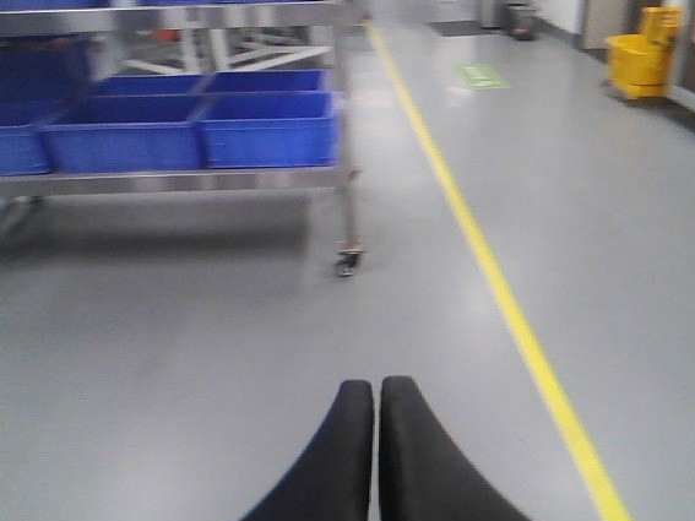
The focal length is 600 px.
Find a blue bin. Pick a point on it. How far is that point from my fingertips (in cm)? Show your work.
Where the fingertips would meet: pixel (380, 418), depth ≈ 12.0 cm
Blue bin: pixel (129, 134), depth ≈ 192.4 cm
Ahead = object depth − fingertip depth = 192.4 − 12.0 = 180.4 cm
Right of the fingertips ≈ -78.9 cm
Down from the fingertips ≈ -45.2 cm
Straight-line distance = √(ahead² + right² + down²) = √(180.4² + (-78.9)² + (-45.2)²) = 202.0 cm
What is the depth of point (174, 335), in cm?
158.9
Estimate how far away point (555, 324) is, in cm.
163.4
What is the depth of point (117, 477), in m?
1.414
